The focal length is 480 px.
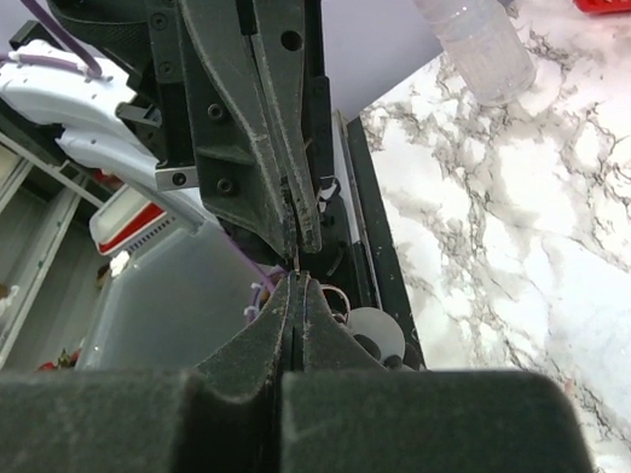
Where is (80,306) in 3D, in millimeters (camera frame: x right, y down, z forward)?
(-1340, 399, 2706)

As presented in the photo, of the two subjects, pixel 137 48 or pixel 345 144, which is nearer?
pixel 137 48

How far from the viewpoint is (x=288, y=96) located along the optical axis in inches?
6.24

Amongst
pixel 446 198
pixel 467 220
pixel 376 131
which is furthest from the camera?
pixel 376 131

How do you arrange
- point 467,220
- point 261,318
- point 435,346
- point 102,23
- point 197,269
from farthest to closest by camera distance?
point 197,269 → point 467,220 → point 435,346 → point 102,23 → point 261,318

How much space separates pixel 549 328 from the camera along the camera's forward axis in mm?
331

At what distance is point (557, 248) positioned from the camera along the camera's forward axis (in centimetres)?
36.0

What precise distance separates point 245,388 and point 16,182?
2.711 metres

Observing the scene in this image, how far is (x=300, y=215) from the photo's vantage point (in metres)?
0.142

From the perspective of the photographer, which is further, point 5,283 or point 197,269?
point 5,283

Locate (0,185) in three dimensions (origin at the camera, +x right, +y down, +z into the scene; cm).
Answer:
(-155.6, -25.1, 233.2)

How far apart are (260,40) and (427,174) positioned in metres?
0.369

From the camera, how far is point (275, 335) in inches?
3.92

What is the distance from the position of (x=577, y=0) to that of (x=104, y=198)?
2.628 m

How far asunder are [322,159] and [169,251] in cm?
68.2

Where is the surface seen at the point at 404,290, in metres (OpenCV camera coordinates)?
(0.082, 0.050, 0.440)

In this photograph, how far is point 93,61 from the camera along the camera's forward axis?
0.382 m

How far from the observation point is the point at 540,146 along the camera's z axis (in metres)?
0.427

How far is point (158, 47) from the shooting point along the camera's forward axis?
0.183 metres

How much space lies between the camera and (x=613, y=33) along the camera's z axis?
44.5 cm

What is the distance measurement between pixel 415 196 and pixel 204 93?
35.0 cm

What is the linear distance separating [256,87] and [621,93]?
379mm

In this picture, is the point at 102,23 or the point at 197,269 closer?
the point at 102,23
